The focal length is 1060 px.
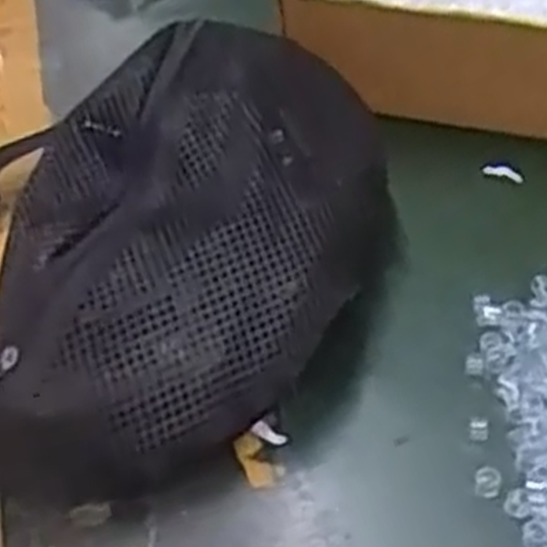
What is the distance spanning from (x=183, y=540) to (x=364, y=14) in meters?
0.289

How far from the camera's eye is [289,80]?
1.748 ft

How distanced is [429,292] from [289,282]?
0.095 metres

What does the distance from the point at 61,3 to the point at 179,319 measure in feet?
1.255

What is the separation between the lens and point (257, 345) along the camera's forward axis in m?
0.403

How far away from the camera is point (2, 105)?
0.608 metres

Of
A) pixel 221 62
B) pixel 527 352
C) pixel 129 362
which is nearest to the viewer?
pixel 129 362

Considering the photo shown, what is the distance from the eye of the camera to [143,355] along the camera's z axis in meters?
0.395

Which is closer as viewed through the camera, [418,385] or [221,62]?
[418,385]

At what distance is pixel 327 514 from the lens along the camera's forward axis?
39.7 cm

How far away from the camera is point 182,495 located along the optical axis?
0.408m

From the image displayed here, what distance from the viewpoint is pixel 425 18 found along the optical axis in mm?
539

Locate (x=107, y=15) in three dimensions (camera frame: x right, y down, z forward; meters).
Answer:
(-0.109, -0.170, 0.697)

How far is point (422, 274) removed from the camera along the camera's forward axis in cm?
49.5

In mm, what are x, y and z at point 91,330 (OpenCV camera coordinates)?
(-68, 21, 396)

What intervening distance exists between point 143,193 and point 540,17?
0.706ft

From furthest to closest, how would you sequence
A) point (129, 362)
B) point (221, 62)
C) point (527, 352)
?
point (221, 62)
point (527, 352)
point (129, 362)

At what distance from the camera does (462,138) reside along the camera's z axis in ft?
1.831

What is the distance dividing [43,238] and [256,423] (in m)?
0.113

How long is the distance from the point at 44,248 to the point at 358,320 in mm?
131

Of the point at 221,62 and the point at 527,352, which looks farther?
the point at 221,62

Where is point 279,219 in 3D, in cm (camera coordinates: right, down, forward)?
(0.2, -2.2, 43.1)

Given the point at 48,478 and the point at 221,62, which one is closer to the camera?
the point at 48,478
